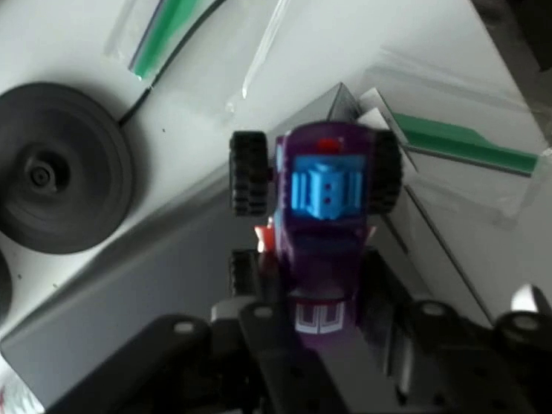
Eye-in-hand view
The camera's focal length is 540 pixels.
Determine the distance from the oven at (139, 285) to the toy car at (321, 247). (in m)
roughly 0.138 m
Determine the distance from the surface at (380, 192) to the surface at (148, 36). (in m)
roughly 0.325 m
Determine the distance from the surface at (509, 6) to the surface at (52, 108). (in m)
roughly 1.002 m
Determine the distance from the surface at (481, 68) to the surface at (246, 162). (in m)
roughly 0.328 m
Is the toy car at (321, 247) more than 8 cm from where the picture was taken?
yes
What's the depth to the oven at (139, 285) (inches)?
Roughly 10.1 in from the viewpoint.
